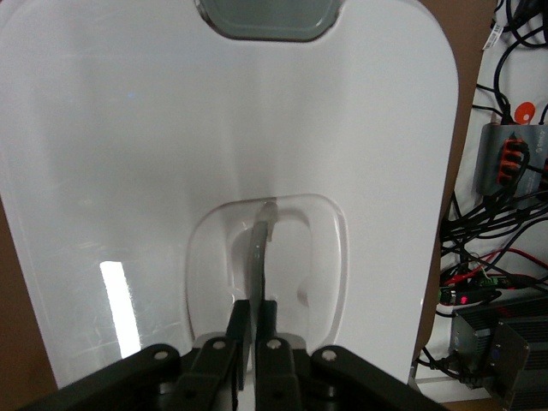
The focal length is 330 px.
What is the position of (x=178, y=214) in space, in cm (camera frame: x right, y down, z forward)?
(-5.7, 0.3, 19.3)

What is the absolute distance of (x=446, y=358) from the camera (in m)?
0.556

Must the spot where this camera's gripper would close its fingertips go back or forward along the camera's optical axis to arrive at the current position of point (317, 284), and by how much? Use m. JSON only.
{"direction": "forward", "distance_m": 0.061}

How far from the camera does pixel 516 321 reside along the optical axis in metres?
0.464

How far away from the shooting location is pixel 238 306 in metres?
0.152

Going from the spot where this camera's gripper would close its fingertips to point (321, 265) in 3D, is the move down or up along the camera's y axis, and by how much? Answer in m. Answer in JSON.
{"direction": "up", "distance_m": 0.025}

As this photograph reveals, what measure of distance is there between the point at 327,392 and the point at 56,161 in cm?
16.9

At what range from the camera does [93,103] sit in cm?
16.4

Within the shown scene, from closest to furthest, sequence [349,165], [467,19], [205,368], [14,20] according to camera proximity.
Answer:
1. [205,368]
2. [14,20]
3. [349,165]
4. [467,19]

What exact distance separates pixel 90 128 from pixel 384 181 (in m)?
0.169

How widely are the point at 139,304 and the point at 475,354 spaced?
515mm

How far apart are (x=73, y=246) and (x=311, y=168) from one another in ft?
0.475

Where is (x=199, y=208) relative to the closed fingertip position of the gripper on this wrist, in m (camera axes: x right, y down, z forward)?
(-0.035, -0.063, 0.030)

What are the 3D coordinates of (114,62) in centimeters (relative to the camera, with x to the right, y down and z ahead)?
(-7.9, -7.1, 15.9)

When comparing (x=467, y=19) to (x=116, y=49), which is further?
(x=467, y=19)

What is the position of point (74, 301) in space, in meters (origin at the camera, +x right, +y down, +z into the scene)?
(-0.125, 0.057, 0.203)

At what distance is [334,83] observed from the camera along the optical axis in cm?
18.1

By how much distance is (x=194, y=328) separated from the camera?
214 millimetres

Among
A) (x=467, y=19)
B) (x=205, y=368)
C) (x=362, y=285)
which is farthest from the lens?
(x=467, y=19)

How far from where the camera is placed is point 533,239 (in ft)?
1.685

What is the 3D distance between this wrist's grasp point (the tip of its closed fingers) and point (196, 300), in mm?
59

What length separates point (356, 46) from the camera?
174mm

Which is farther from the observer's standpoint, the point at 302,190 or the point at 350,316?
the point at 350,316

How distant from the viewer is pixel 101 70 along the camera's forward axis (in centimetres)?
16.0

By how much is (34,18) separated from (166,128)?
0.233 ft

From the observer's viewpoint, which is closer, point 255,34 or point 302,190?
point 255,34

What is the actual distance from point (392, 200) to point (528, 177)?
31.9 cm
